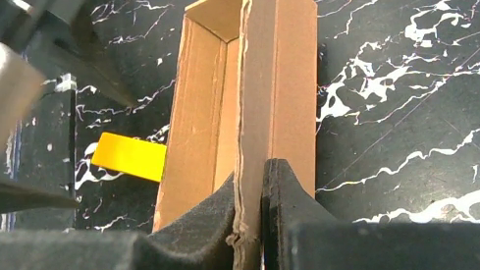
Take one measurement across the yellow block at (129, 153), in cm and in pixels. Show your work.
Actual size ≈ 2.9 cm
Edges: (125, 173), (133, 139)
Size in pixels = √((133 − 125)² + (173 − 139)²) = 35 px
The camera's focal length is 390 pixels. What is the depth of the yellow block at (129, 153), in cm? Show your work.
Distance = focal length × actual size ÷ size in pixels = 390 × 2.9 ÷ 35 = 32.3 cm
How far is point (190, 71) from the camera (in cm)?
29.7
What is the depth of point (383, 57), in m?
0.293
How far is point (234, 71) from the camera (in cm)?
31.6
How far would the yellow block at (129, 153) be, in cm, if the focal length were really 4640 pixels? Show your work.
Distance = focal length × actual size ÷ size in pixels = 4640 × 2.9 ÷ 35 = 384.5 cm
